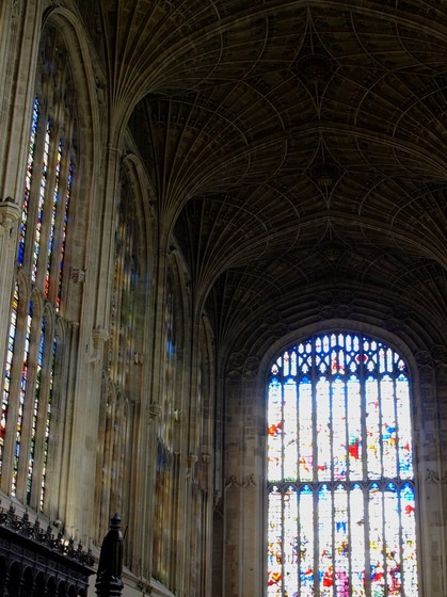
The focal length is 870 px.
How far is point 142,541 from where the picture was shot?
80.2 feet

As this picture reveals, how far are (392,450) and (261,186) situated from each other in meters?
12.5

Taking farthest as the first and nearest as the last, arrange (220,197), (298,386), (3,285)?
(298,386), (220,197), (3,285)

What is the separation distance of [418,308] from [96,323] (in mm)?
19101

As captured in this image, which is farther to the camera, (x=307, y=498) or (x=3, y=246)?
(x=307, y=498)

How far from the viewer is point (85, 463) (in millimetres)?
20111

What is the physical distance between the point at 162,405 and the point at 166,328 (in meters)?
2.93

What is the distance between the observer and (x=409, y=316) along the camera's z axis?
1466 inches

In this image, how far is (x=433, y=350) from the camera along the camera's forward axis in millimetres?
36557

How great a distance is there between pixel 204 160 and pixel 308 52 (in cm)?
476

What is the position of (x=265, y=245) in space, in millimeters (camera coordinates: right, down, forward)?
(1613, -2006, 33712)

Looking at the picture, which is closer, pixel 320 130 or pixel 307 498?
pixel 320 130

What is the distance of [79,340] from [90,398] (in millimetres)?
1397

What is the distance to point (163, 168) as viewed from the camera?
28248 millimetres

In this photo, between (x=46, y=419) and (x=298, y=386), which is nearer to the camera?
(x=46, y=419)

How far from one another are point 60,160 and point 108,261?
105 inches

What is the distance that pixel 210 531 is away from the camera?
112 feet

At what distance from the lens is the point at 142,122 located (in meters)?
27.3

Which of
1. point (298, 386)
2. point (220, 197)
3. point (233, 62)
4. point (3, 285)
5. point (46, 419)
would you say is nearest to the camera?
point (3, 285)

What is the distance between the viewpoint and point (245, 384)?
123 feet

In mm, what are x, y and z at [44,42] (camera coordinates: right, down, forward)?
(-4041, -5771, 20629)

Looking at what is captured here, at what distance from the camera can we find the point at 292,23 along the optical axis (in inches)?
988

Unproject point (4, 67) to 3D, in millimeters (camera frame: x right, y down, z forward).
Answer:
(-4040, -4247, 16872)
